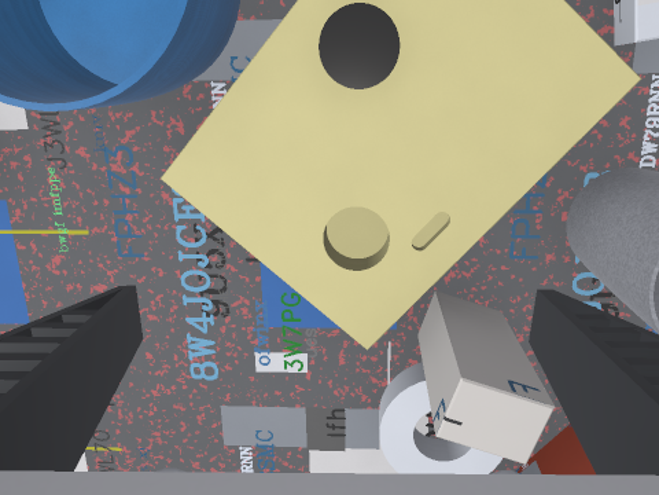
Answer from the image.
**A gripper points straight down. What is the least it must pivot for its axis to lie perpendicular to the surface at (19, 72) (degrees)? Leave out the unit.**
88

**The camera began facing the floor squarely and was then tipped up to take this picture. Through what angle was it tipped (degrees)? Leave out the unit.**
17

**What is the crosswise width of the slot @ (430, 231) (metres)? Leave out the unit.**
0.008

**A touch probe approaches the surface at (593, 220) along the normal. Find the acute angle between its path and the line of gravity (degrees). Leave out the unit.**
88

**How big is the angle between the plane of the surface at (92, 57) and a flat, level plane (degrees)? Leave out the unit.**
0

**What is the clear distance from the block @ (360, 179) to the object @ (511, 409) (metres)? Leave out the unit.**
0.011

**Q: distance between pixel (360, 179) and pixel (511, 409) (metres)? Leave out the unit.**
0.112

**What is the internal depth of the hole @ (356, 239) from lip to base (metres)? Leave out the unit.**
0.019

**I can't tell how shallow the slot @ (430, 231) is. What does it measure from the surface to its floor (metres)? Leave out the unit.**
0.006

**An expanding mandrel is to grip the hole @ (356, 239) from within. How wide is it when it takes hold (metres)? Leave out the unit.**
0.031

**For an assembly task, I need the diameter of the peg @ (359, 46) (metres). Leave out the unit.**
0.033

